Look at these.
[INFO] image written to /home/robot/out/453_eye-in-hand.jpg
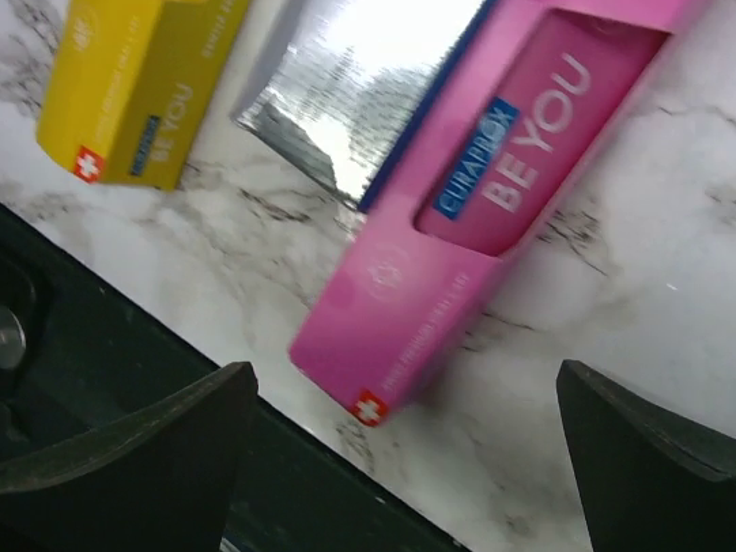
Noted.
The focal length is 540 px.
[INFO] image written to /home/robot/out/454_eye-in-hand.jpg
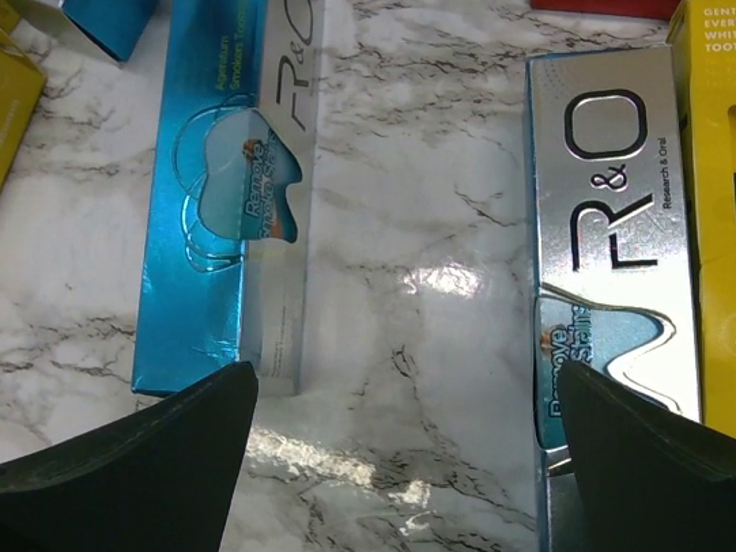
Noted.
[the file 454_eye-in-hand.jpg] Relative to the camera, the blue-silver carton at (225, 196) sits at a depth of 18.8 centimetres.
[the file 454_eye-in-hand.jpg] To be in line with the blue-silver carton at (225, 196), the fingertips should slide 6.4 centimetres left.
